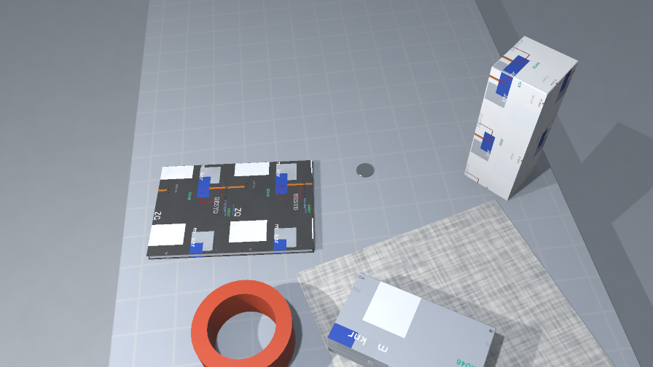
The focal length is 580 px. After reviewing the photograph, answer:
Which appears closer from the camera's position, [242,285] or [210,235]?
[242,285]

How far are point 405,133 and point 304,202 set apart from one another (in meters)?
0.195

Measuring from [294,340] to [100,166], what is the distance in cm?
125.5

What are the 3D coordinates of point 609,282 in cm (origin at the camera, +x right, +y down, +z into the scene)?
(70.4, 24.5, 143.0)

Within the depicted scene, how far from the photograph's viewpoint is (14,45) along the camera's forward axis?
2063 millimetres

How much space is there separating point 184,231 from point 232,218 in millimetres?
63

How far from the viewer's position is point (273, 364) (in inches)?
24.09

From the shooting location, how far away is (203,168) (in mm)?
816

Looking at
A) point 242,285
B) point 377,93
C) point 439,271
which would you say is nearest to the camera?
point 242,285

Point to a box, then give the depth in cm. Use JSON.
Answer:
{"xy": [517, 115], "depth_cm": 66.6}

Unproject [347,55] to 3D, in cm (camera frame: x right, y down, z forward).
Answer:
(3.6, -21.4, 96.4)

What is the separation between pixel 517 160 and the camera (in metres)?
0.713

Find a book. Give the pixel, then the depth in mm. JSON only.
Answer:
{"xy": [233, 210], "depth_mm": 771}

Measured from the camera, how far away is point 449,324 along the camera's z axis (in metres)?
0.633

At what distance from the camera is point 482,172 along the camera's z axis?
775 mm

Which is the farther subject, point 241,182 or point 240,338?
point 241,182

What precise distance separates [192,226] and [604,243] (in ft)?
3.832

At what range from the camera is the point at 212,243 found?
741mm

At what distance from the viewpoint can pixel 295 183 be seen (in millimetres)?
794
